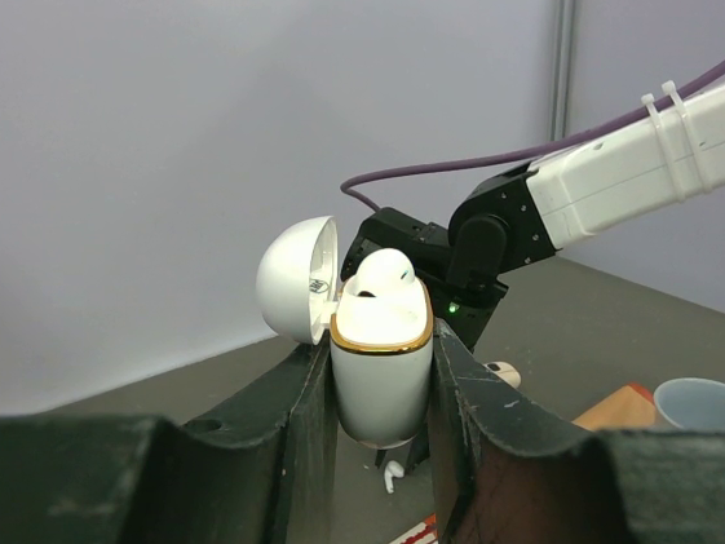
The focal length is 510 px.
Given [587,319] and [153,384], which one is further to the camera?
[587,319]

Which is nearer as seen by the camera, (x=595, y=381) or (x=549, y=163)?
(x=549, y=163)

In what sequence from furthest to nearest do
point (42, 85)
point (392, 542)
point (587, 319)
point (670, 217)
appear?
point (670, 217), point (587, 319), point (42, 85), point (392, 542)

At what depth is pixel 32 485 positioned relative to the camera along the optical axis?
1.32 inches

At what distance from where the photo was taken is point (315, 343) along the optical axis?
0.370 feet

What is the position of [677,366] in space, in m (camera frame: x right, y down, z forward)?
(0.392, 0.117, 0.610)

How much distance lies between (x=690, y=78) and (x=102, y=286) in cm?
88.6

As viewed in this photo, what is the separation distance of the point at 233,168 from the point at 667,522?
2.282 feet

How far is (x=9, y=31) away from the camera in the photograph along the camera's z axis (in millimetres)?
521

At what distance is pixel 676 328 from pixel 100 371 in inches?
31.09

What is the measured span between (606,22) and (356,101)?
0.469 metres

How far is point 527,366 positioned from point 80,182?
0.586 metres

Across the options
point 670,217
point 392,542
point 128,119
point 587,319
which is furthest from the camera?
point 670,217

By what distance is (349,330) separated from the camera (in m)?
0.106

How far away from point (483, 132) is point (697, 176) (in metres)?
0.629

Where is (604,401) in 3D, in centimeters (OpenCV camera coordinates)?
(25.6, 13.7, 52.3)

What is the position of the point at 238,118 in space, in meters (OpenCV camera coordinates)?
(-0.162, -0.202, 0.665)

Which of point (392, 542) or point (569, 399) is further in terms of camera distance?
point (569, 399)

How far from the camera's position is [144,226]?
2.126ft

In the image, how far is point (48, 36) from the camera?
1.765 feet

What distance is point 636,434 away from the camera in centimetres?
3.4

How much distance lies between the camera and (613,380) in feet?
1.945

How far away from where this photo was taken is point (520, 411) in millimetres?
82
